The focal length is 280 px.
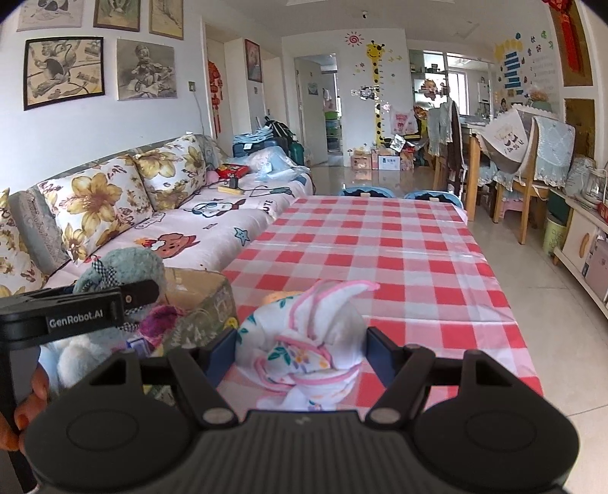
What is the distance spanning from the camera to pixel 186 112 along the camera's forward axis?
5.439 ft

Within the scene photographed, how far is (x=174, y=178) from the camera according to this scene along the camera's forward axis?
4.071 ft

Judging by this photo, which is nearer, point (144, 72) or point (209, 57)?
point (144, 72)

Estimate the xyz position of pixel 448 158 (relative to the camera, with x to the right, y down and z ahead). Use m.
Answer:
(1.122, -0.834, 1.873)

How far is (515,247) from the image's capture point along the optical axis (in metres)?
1.398

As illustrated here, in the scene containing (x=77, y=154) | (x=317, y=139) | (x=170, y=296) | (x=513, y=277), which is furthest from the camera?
(x=317, y=139)

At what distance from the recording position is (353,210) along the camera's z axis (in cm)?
81.7

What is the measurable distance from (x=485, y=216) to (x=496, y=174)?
395mm

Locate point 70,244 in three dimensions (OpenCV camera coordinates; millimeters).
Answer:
(-849, -80, 775)

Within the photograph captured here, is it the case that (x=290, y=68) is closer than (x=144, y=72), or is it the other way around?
(x=144, y=72)

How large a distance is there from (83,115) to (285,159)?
1.239 metres

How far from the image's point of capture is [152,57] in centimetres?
119.7

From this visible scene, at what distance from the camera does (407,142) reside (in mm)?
3386

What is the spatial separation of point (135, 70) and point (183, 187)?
82.9cm

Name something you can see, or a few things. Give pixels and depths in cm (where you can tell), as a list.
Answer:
- orange soft toy (279, 295)
- sofa (198, 224): 109.4 cm
- rolled white floral cloth (312, 334): 11.8 cm

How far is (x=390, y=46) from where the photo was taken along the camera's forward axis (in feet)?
9.425

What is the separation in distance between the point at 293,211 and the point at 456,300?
22.30 inches

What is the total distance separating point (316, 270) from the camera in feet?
1.722
